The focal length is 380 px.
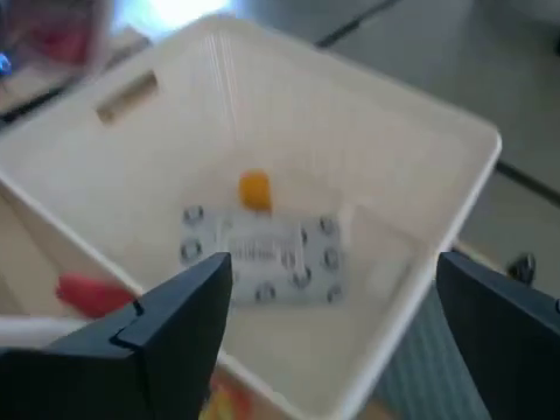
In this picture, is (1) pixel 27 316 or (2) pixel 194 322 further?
(1) pixel 27 316

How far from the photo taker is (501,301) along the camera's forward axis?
0.075 meters

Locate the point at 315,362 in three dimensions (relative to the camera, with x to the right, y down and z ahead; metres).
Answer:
(0.041, 0.172, 0.425)

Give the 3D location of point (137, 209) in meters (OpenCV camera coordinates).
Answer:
(-0.179, -0.001, 0.493)

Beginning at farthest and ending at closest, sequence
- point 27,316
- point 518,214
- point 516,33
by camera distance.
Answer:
point 516,33, point 518,214, point 27,316

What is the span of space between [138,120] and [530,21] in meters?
2.981

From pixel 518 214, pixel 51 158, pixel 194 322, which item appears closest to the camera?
pixel 194 322

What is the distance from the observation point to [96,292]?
18.25 inches

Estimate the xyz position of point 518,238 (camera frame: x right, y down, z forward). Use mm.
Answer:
(1058, 126, 1594)

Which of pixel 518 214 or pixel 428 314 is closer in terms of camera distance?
pixel 428 314

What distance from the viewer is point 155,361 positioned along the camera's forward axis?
63mm

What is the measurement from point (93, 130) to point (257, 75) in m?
0.212

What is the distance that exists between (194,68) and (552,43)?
2.795 meters

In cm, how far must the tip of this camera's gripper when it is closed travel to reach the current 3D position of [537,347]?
5.2

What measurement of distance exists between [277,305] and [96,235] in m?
0.229

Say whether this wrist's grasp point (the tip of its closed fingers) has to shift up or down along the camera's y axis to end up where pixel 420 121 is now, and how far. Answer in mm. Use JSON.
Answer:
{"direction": "up", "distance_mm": 106}

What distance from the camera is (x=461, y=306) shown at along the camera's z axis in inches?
3.56

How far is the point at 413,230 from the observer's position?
0.484m

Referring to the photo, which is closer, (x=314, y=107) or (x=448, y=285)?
(x=448, y=285)

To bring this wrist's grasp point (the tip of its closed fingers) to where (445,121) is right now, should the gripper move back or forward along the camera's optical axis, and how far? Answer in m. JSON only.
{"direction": "forward", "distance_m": 0.238}

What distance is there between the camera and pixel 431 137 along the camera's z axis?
0.369 m

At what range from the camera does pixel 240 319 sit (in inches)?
17.92

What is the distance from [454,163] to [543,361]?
1.125 feet

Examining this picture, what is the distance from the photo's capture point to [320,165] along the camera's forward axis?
524 millimetres

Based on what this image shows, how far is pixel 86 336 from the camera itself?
0.206 feet

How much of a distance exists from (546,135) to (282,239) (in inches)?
81.34

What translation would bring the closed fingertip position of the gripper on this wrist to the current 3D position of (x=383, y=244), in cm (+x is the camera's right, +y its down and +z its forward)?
(11.9, 2.7, 38.8)
